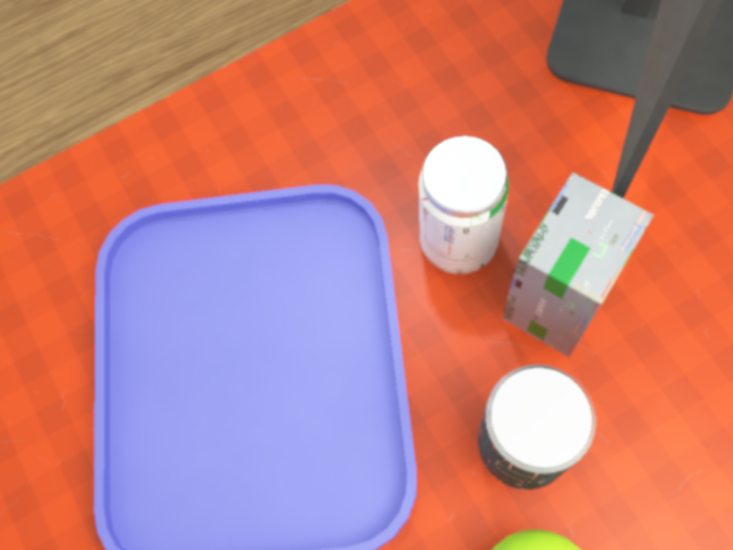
(1) What's the distance from my viewpoint to the jar at (462,204)?
Solution: 24.5 in
(2) What's the range from the camera to the can at (535,427)?
Solution: 23.0 in
(3) How far does the surface at (471,209) sit from the box at (572,263)?
Solution: 3.3 in
(4) The tray at (249,385) or the surface at (619,225): which one is farther away from the camera?
Solution: the tray at (249,385)
(5) Compared with the box at (572,263), is the surface at (634,260) closer to the camera? (Y/N)
Solution: N
(6) Distance from the tray at (249,385) to the jar at (462,204)?
Solution: 9.3 in
(7) In this image, which is closer: the surface at (642,239) or the surface at (573,415)?
Solution: the surface at (573,415)
